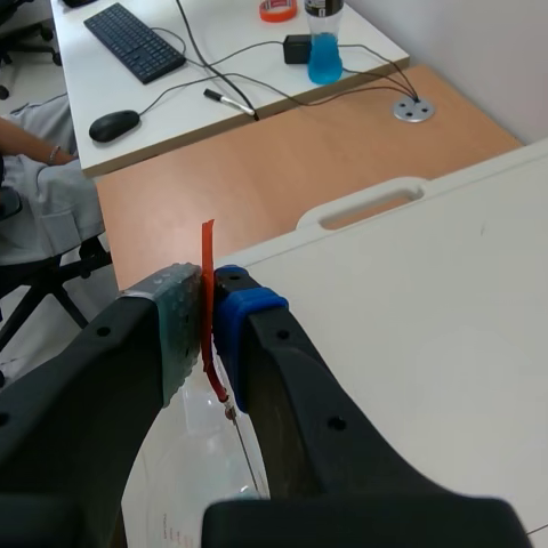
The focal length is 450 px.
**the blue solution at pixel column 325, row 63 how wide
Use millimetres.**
around 59 mm

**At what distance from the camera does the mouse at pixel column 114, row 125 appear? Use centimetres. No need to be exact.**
around 87 cm

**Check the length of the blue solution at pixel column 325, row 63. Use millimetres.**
around 89 mm

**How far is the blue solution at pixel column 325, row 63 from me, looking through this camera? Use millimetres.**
around 858 mm

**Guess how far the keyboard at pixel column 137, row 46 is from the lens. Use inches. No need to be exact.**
around 41 in

